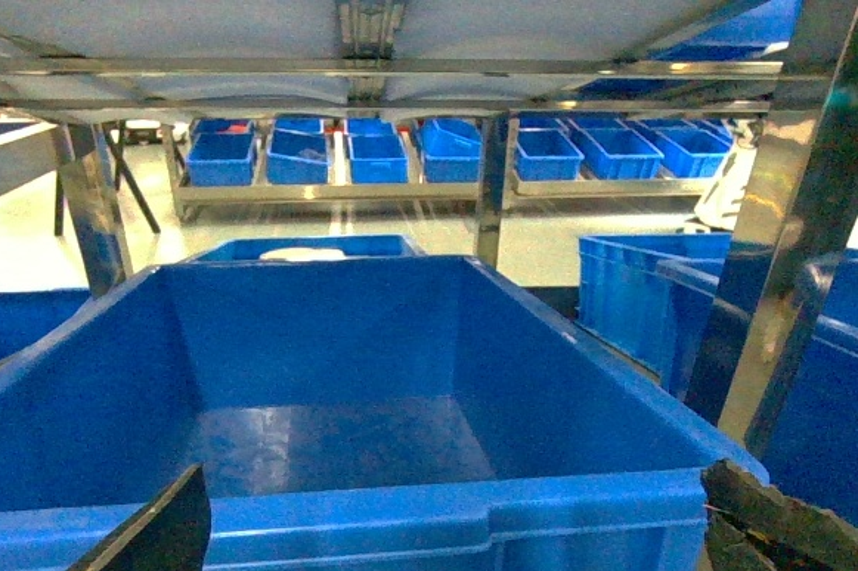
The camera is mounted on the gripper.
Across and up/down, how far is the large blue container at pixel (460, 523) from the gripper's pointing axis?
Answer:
right: 0.5 in, then down: 3.0 in
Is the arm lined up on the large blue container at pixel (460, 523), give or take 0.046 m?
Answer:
no
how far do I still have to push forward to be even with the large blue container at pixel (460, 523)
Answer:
approx. 2.9 in
